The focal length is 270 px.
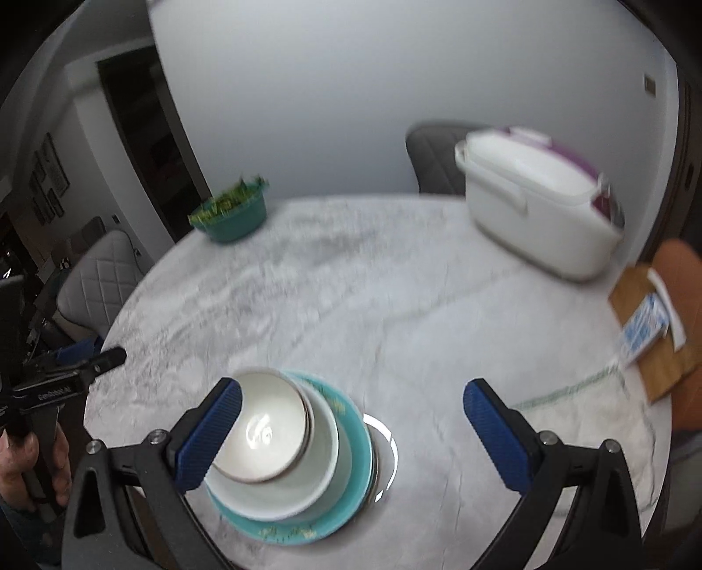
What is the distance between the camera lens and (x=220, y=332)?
451 millimetres

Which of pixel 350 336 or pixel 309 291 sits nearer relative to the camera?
pixel 350 336

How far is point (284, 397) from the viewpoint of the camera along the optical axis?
243mm

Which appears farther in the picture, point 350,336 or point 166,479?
point 350,336

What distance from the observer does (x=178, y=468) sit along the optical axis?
6.0 cm

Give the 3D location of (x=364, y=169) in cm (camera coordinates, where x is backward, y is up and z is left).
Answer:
(-98.0, 54.1, -4.8)

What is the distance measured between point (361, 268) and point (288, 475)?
376mm

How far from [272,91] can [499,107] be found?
2.784 feet

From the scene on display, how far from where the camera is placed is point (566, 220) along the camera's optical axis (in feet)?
0.963

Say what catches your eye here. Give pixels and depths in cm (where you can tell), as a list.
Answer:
- teal plate (351,477): 24.0 cm
- carton (648,332)
- white dish (322,464): 21.8 cm
- cloth (583,417)
- bowl (268,434): 22.1 cm

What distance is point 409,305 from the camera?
0.421 meters

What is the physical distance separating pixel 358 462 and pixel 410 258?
36.6 cm

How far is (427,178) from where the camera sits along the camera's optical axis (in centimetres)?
86.8

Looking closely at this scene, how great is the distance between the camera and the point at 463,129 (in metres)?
0.711

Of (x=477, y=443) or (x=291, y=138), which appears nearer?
(x=477, y=443)

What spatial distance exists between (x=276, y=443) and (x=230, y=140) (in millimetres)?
1295

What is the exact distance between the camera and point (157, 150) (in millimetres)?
2658

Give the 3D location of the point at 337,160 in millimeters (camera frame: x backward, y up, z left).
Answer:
(-982, 584, 61)
